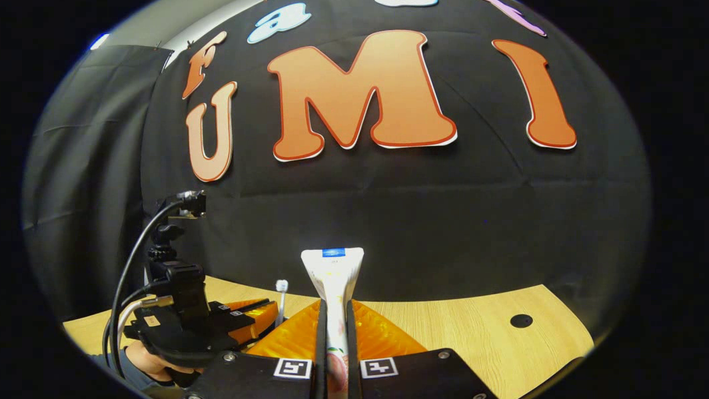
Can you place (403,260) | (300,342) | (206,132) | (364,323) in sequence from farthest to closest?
(206,132)
(403,260)
(364,323)
(300,342)

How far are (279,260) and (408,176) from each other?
1.236 ft

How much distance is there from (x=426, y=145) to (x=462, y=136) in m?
0.067

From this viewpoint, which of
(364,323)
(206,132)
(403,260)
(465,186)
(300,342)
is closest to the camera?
(300,342)

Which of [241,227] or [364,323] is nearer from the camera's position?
[364,323]

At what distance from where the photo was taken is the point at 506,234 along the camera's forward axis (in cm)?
32.5

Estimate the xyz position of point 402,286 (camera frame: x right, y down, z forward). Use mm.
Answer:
(107, 208, 412)

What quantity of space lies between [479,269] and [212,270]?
0.800 meters

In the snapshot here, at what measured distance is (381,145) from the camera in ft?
1.186

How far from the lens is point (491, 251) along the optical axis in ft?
1.123

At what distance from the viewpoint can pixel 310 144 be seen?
0.400 meters

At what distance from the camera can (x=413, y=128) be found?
337mm

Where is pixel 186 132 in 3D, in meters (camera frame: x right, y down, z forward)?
(-0.575, -0.278, 0.537)

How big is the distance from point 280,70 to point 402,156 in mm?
359

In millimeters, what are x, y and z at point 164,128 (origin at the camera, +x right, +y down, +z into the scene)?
(-727, -338, 537)

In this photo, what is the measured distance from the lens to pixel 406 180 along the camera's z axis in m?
0.363

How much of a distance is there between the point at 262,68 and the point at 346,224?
480mm

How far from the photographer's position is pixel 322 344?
0.259 ft

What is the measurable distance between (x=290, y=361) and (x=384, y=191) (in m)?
0.343

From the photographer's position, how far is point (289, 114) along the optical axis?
40.2cm

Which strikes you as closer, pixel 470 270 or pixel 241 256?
pixel 470 270

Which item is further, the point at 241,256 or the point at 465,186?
the point at 241,256

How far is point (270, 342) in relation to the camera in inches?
2.96
